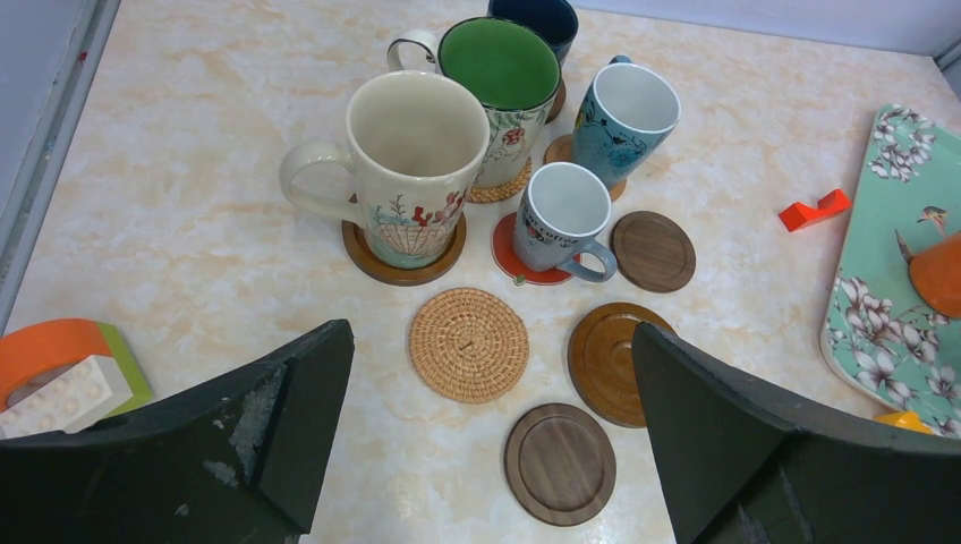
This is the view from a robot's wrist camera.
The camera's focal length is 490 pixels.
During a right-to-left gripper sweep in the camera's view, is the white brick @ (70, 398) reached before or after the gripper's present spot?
After
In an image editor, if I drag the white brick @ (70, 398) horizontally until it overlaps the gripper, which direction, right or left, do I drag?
Right
